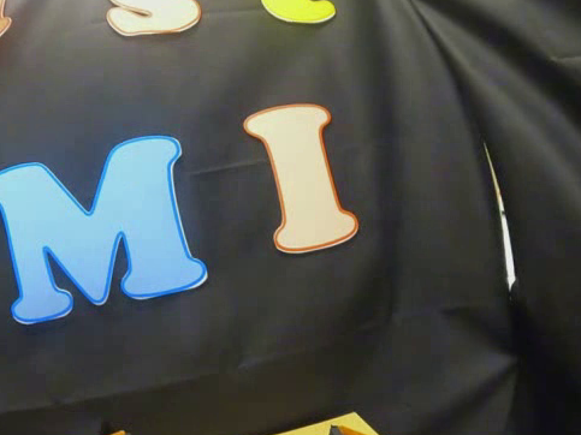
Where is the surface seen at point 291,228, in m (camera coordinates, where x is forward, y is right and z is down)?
(0.667, 0.002, 0.022)

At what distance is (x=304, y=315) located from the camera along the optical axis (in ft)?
2.143

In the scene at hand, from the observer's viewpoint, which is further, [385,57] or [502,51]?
[385,57]

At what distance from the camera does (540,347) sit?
0.561 meters

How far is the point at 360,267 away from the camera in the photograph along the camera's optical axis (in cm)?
68.9

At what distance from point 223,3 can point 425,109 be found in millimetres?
475

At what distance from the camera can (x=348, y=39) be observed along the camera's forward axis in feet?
2.459

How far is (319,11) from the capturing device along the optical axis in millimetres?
751

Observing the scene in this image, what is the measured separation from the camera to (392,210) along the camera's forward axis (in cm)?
71.1

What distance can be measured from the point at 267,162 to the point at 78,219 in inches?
13.43

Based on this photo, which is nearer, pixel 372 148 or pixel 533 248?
pixel 533 248

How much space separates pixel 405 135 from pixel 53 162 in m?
0.640

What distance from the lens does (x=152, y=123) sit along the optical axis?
62.4cm

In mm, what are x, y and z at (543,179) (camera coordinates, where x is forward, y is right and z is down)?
(560, 438, -93)

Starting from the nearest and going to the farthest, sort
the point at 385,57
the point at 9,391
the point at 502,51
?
the point at 9,391, the point at 502,51, the point at 385,57

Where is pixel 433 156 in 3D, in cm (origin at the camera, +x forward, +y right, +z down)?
(70.1, 27.6, -13.8)

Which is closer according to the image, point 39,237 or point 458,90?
point 39,237

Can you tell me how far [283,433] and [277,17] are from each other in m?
0.937

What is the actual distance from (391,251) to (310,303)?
188 millimetres

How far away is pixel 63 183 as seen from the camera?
564mm

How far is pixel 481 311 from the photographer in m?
0.648

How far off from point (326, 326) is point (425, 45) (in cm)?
69.5

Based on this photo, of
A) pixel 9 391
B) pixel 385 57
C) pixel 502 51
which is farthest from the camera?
pixel 385 57
